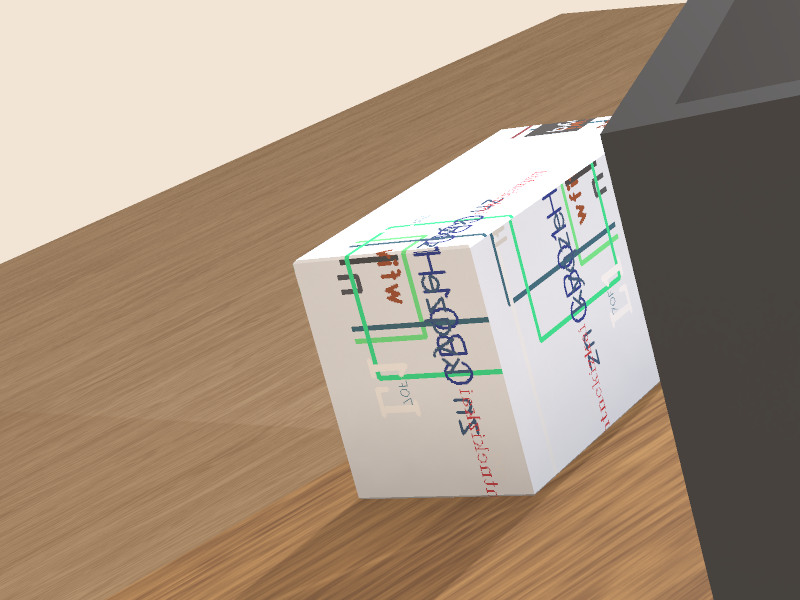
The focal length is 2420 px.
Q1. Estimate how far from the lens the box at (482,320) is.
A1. around 2.2 feet

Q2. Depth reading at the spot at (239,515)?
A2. around 11.8 feet

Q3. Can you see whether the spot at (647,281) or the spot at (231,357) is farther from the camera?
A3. the spot at (231,357)

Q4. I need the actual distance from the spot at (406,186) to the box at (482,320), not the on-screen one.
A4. around 15.5 feet

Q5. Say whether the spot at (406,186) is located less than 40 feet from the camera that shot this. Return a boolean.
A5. true

